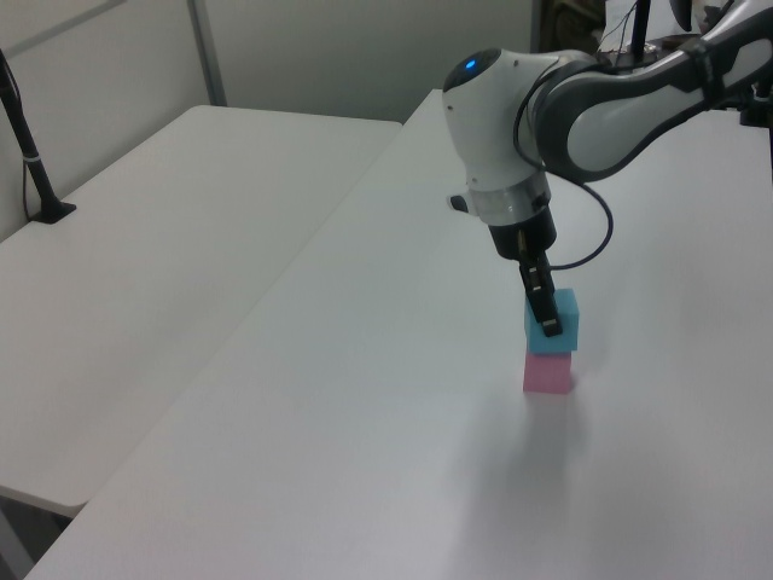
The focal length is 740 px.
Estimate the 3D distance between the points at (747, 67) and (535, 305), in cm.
33.2
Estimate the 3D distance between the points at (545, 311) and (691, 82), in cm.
31.4
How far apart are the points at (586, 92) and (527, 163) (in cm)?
13.2
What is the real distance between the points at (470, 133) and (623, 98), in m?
0.16
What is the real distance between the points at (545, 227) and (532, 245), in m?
0.03
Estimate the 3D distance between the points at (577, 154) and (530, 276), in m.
0.21
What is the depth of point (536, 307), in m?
0.88
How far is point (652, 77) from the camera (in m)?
0.69
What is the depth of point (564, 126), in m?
0.70
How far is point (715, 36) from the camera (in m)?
0.69
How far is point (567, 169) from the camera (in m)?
0.72
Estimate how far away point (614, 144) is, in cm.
69.7
